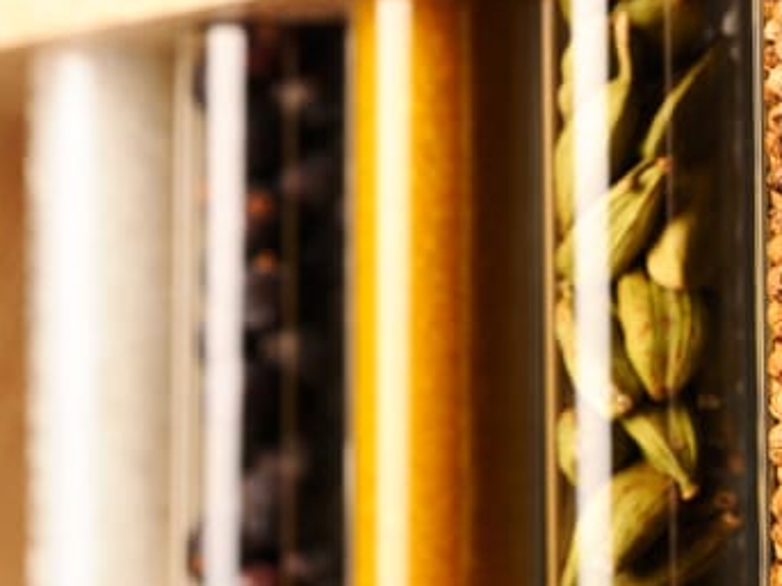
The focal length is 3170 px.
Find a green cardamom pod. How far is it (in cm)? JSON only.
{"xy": [596, 131], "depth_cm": 32.9}
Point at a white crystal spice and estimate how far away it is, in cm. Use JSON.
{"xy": [96, 386], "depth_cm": 37.6}
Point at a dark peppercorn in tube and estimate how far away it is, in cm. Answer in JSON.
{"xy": [265, 388], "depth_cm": 36.6}
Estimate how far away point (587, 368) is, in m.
0.329
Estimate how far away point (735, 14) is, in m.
0.332
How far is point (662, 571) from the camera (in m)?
0.325
